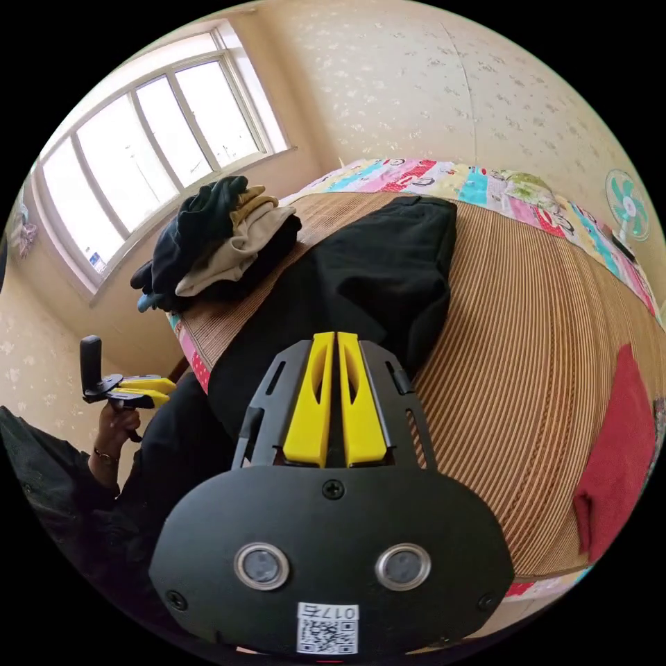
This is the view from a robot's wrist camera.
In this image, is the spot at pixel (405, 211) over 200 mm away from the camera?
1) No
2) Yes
2
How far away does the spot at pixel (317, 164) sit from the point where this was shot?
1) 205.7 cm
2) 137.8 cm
2
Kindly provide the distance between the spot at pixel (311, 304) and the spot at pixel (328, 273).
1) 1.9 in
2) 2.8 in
2
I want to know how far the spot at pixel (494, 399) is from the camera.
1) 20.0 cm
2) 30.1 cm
1
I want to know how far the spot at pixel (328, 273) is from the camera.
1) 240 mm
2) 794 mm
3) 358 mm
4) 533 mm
3
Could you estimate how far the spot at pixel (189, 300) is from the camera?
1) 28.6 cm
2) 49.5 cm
2
